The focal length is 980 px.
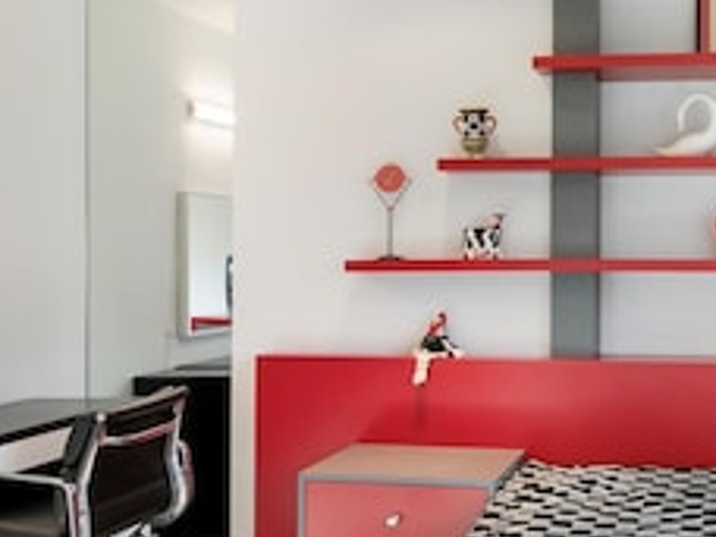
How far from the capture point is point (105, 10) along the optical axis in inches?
178

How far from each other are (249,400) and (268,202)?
741 mm

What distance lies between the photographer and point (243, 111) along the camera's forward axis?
3870 mm

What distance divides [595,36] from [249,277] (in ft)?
5.11

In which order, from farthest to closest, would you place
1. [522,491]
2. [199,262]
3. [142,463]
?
1. [199,262]
2. [142,463]
3. [522,491]

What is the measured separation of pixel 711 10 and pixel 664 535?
1.86 meters

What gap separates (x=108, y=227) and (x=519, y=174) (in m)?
1.90

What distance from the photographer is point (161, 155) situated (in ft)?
15.1

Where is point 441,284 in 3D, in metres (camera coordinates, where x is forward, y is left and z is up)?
(3.59, -0.31, -0.06)

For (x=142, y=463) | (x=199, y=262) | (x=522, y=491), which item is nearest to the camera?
(x=522, y=491)

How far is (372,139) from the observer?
3.69 m

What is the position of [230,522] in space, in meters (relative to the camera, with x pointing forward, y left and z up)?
(4.04, 0.45, -0.98)

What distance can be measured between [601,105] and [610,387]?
1001 mm

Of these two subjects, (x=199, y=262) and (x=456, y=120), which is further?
(x=199, y=262)

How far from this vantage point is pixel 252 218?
3.86 m

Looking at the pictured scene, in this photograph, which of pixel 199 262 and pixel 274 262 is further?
pixel 199 262

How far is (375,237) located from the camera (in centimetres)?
369

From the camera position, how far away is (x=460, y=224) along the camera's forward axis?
11.7 feet

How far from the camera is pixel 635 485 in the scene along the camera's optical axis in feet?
9.24

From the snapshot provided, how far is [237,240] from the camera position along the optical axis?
152 inches

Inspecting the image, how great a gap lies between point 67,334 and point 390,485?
1906 mm

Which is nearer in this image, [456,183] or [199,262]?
[456,183]

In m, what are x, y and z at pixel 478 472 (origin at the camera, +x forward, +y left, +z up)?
(2.97, -0.37, -0.62)
